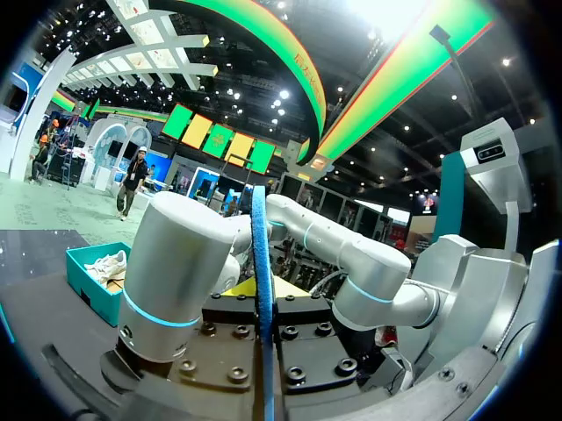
Distance from camera to point x=189, y=146: does it exceed 10 m? True or false? -> False
Tell me if point x=305, y=54 is nearer to the camera than 7.1 m. True or false? -> True
From where this photo was taken, how far away is point x=151, y=110? Tell me briefly. -> Approximately 6.19 m.
Give the depth of point x=169, y=117 relative to the camera. Tell me briefly. -> Maybe 6.00 m.
